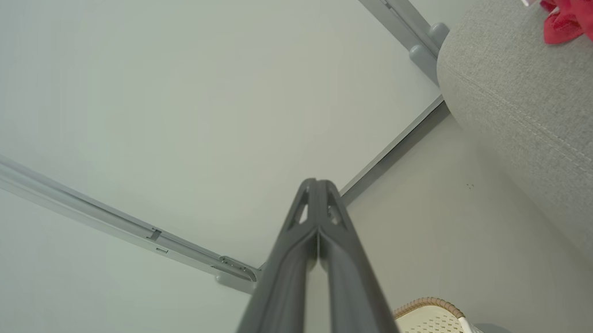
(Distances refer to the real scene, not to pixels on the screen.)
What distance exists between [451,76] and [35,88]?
982 millimetres

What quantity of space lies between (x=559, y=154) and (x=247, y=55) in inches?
25.67

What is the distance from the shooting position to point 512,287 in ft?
1.51

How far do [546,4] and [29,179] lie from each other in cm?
121.5

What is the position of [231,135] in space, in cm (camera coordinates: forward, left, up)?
(82.3, 18.7, 8.9)

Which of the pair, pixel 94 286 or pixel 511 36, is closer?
pixel 511 36

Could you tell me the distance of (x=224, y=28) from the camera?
66.9 centimetres

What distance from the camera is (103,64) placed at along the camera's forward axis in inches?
28.08

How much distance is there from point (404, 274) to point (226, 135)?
598 millimetres

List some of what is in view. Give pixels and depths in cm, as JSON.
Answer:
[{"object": "seat", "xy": [561, 126], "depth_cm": 20.4}]

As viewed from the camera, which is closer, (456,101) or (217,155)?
(456,101)

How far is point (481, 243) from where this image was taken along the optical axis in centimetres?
54.4

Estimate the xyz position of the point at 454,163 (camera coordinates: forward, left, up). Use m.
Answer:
(0.698, -0.401, 0.008)

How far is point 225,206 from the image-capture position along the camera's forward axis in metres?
0.97

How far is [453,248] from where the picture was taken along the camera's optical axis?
1.931ft

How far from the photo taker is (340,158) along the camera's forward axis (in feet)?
2.85

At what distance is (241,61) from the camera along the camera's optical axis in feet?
2.33
